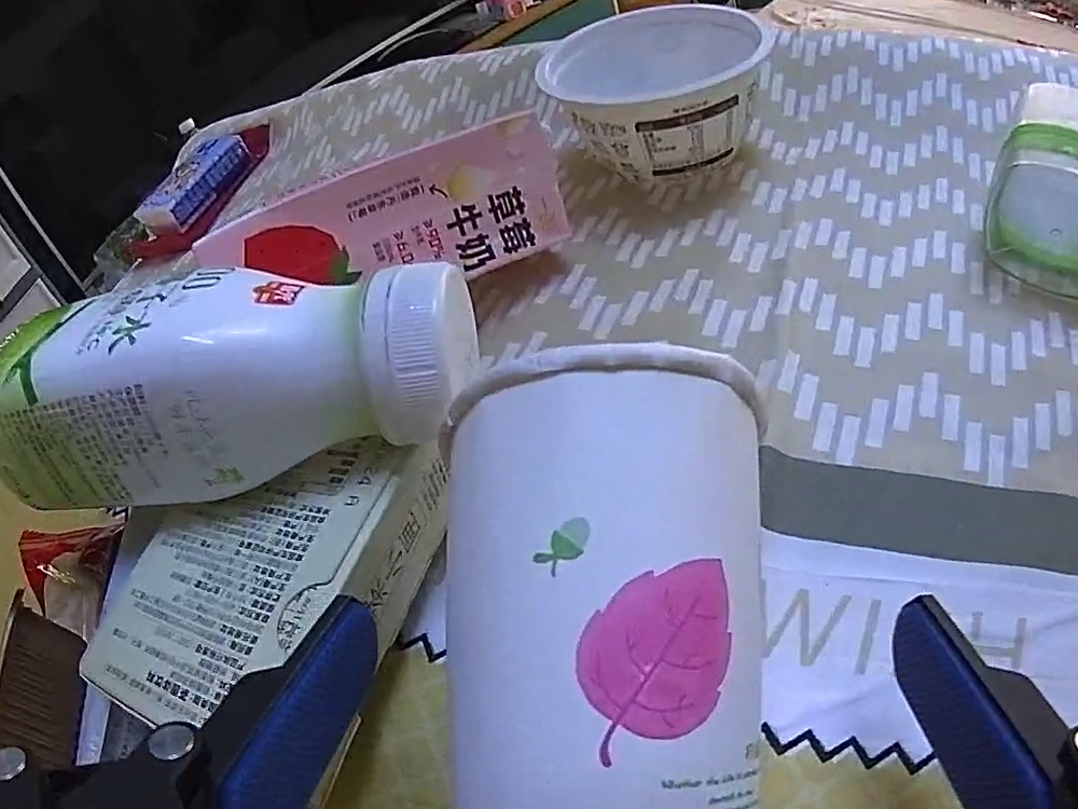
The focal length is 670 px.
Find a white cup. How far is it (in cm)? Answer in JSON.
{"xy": [605, 621], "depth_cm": 9.3}
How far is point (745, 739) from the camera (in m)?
0.094
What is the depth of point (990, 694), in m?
0.078
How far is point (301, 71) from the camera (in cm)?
138.4
